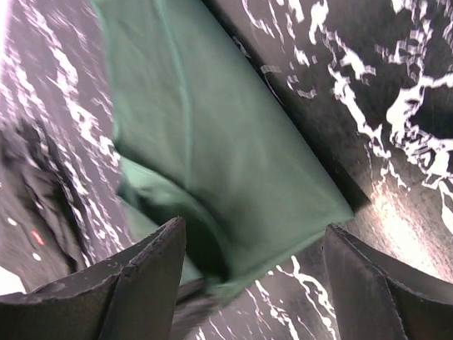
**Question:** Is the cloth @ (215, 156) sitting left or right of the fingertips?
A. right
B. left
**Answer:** B.

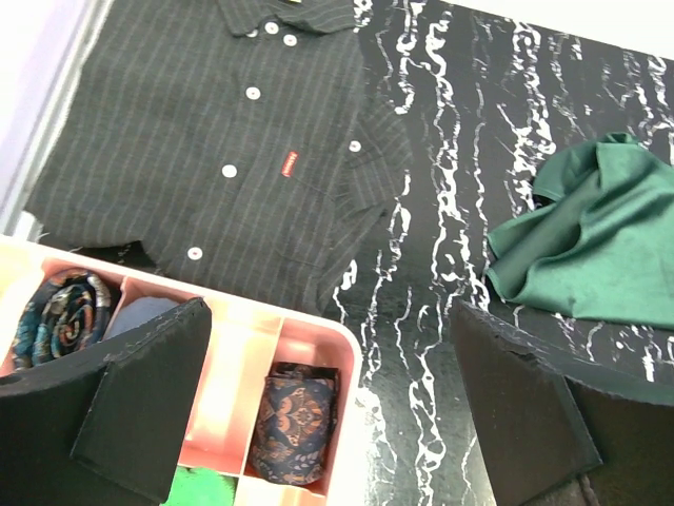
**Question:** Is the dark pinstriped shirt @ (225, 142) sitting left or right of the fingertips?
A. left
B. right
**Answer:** A.

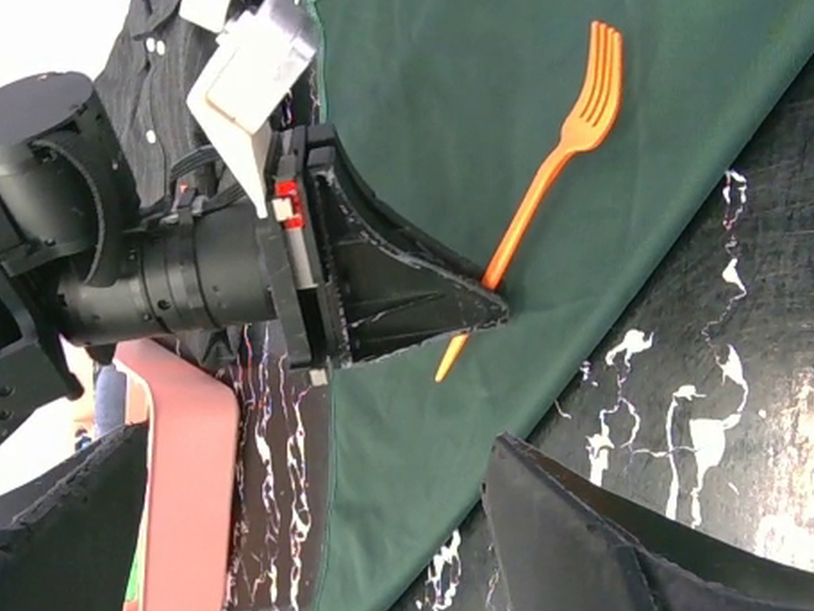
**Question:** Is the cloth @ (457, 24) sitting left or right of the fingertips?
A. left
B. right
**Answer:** B.

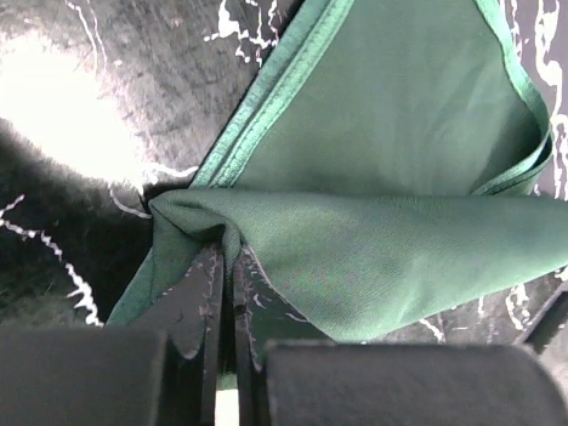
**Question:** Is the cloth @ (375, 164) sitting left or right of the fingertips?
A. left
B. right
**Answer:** B.

